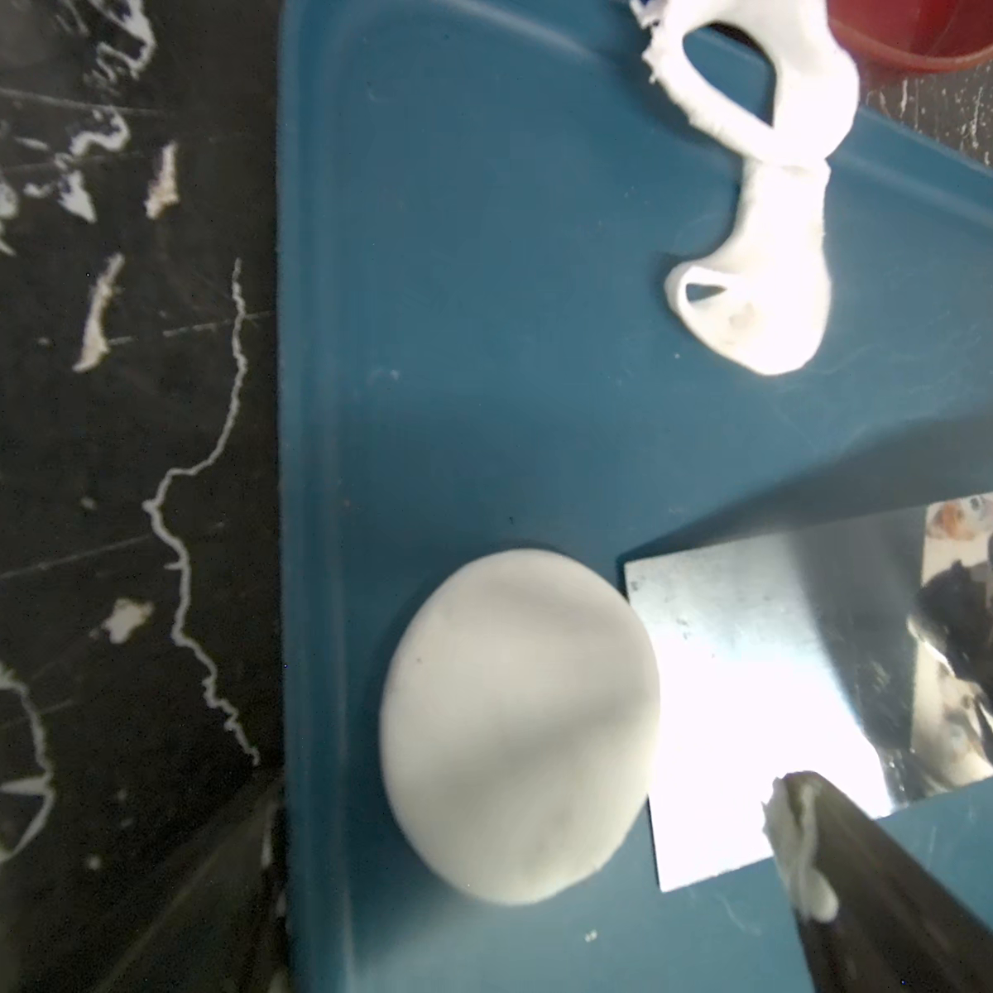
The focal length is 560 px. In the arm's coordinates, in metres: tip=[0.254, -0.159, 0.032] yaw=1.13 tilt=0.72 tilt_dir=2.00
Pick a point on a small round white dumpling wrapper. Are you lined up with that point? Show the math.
Small round white dumpling wrapper: at (521, 705)
Spot straight below the gripper: (514, 769)
Gap right in the picture ≈ 0.002 m
Gap up in the picture ≈ 0.011 m
Picture right, in the arm's axes = (cos(yaw), sin(yaw)) = (cos(1.13), sin(1.13)) = (0.427, 0.904)
Picture up, in the arm's axes = (-sin(yaw), cos(yaw)) = (-0.904, 0.427)
Move = gap right · picture right + gap up · picture up = 0.002 · (0.427, 0.904) + 0.011 · (-0.904, 0.427) = (-0.009, 0.007) m
Target = tip + move = (0.254, -0.159) + (-0.009, 0.007) = (0.245, -0.152) m
Distance to move = √((-0.009)² + 0.007²) = 0.011 m
Lined up (within 0.02 m)? 0.011 < 0.02, so yes
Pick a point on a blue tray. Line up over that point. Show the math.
Blue tray: at (505, 401)
Spot straight below the gripper: (514, 769)
Gap right in the picture ≈ 0.002 m
Gap up in the picture ≈ 0.068 m
Picture right, in the arm's axes = (cos(yaw), sin(yaw)) = (cos(1.13), sin(1.13)) = (0.427, 0.904)
Picture up, in the arm's axes = (-sin(yaw), cos(yaw)) = (-0.904, 0.427)
Move = gap right · picture right + gap up · picture up = 0.002 · (0.427, 0.904) + 0.068 · (-0.904, 0.427) = (-0.061, 0.031) m
Target = tip + move = (0.254, -0.159) + (-0.061, 0.031) = (0.193, -0.128) m
Distance to move = √((-0.061)² + 0.031²) = 0.068 m
Lined up to begin with (within 0.02 m)? 0.068 ≥ 0.02, so no
